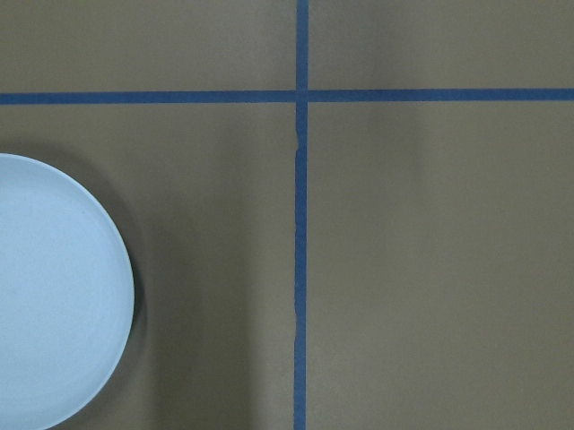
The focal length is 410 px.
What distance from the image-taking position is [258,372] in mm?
351

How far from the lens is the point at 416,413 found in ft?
1.13

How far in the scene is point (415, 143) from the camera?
0.35 m

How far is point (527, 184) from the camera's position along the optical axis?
1.124 feet

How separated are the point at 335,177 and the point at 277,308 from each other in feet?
0.40

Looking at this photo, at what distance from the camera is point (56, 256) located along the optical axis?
355 mm

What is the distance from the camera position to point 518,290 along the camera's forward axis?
1.125 feet

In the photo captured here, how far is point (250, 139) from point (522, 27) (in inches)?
9.61

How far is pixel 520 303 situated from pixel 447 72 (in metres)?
0.20

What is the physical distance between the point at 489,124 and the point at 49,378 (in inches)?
16.85

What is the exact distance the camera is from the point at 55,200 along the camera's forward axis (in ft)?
1.15

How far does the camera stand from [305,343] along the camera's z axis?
0.35 meters

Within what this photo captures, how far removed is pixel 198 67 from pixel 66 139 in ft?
0.43

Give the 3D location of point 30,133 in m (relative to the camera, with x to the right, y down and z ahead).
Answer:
(-0.223, -0.070, 0.358)

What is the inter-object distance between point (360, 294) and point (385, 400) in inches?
3.60

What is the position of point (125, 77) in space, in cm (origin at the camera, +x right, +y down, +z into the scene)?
(-13.9, -11.7, 35.4)

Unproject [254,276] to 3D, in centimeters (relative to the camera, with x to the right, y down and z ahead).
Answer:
(-2.9, 5.3, 35.1)

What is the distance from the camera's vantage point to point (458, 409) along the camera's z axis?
344 millimetres
